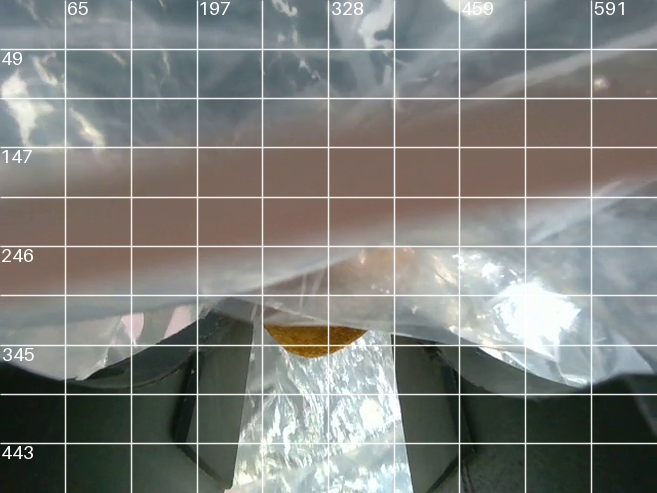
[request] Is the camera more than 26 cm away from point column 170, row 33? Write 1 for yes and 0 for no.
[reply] 0
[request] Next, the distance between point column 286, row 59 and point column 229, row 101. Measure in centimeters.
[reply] About 2.8 cm
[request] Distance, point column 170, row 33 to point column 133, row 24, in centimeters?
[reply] About 1.2 cm
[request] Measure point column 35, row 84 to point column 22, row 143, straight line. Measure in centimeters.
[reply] About 2.1 cm
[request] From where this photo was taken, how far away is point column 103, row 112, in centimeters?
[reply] About 14.5 cm
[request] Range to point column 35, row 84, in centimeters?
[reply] About 13.8 cm
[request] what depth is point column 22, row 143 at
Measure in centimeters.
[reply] About 14.1 cm
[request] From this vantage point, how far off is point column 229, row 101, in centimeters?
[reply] About 15.5 cm
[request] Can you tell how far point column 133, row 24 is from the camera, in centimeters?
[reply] About 14.1 cm
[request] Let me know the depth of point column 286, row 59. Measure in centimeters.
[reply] About 15.6 cm
